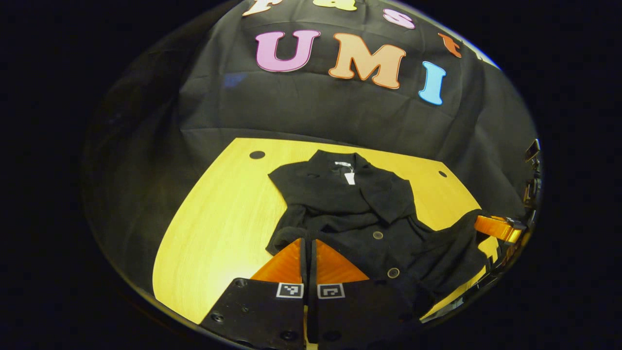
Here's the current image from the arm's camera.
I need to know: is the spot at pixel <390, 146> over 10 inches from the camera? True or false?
true
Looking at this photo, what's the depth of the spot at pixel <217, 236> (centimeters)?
Roughly 22.4 centimeters from the viewpoint.
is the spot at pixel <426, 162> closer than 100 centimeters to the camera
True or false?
true
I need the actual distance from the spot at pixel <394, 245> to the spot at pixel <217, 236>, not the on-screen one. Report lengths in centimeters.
Roughly 32.5 centimeters.
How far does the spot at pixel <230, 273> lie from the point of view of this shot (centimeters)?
I'd say 17.2 centimeters.
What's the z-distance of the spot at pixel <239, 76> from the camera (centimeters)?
The spot at pixel <239, 76> sits about 50.7 centimeters away.
